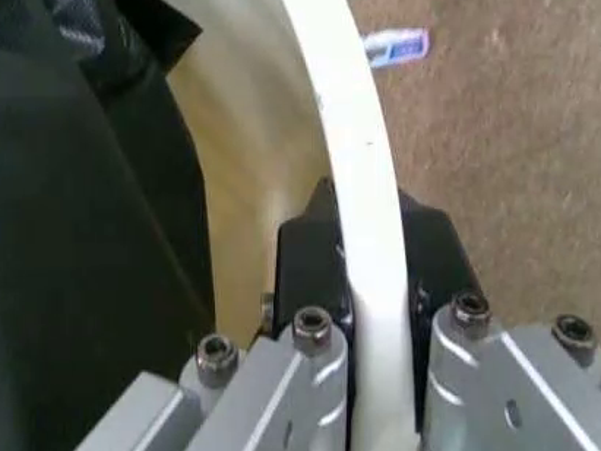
How much distance lies between the surface at <502, 62> and the surface at <417, 51>, point to point? Roughly is fine.

7 cm

What distance separates the surface at <417, 51> from the camera? Roughly is fine.

42 cm

How much distance separates the camera from the surface at <500, 222>? Roughly is fine.

38 cm

Find the distance between the surface at <524, 140> and the surface at <566, 8>. Roughly is fine.

9 cm

If I'm looking through this camera, how far away is the surface at <502, 62>? Roughly is fine.

39 cm

what depth is the surface at <575, 3> at
Roughly is fine.

37 cm

